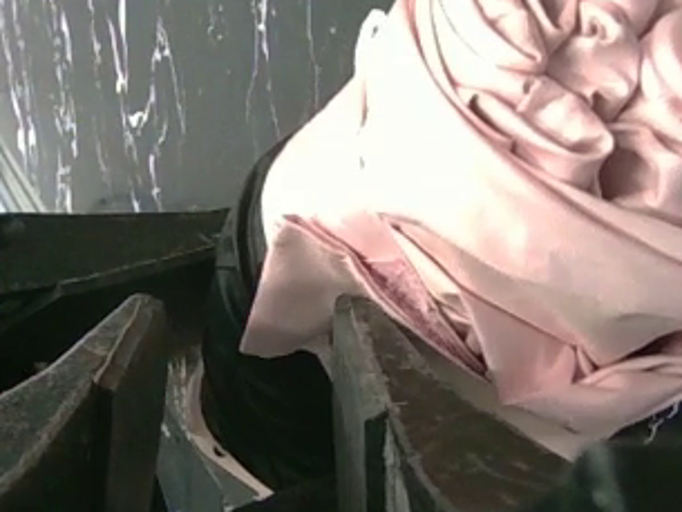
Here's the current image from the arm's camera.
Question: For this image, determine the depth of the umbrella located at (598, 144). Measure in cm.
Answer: 10.6 centimetres

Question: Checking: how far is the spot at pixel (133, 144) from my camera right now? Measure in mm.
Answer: 400 millimetres

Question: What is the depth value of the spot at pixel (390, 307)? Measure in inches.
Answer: 5.1 inches

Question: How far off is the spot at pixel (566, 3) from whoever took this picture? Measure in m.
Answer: 0.111 metres

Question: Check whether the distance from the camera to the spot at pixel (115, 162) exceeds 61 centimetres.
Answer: nope

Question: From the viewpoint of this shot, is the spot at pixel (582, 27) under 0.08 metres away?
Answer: nope

